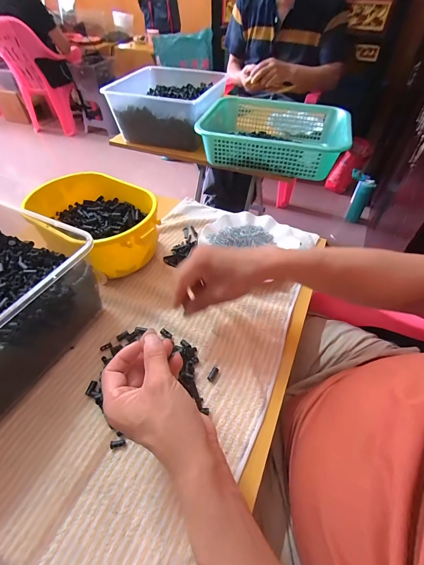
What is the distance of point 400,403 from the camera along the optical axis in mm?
250

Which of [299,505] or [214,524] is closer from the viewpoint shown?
[214,524]

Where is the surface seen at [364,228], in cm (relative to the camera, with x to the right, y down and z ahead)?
(79.3, -28.4, 144.5)

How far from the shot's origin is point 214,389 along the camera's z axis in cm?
36.7

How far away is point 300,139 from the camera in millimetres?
892

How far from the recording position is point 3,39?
1.71 meters

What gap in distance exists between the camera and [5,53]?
70.23 inches

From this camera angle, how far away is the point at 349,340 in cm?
46.1

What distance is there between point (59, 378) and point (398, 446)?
15.31 inches

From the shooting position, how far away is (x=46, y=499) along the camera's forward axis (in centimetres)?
29.3

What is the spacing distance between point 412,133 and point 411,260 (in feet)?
3.52

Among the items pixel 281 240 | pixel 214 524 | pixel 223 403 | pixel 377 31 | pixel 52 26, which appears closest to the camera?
pixel 214 524

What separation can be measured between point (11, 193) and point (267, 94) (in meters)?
1.69

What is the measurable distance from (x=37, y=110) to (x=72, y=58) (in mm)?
466

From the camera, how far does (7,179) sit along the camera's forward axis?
5.839 feet

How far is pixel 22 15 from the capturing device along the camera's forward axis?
69.80 inches

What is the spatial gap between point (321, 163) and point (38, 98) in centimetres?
237.5

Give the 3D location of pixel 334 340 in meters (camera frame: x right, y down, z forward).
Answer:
(0.204, 0.097, 0.460)

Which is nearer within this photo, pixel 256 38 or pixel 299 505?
pixel 299 505

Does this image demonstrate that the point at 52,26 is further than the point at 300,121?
Yes

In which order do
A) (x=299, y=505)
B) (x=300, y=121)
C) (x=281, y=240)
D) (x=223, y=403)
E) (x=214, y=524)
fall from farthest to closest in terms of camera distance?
(x=300, y=121) → (x=281, y=240) → (x=223, y=403) → (x=299, y=505) → (x=214, y=524)

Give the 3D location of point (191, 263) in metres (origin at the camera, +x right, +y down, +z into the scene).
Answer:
(-0.024, -0.022, 0.326)

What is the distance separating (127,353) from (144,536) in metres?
0.18
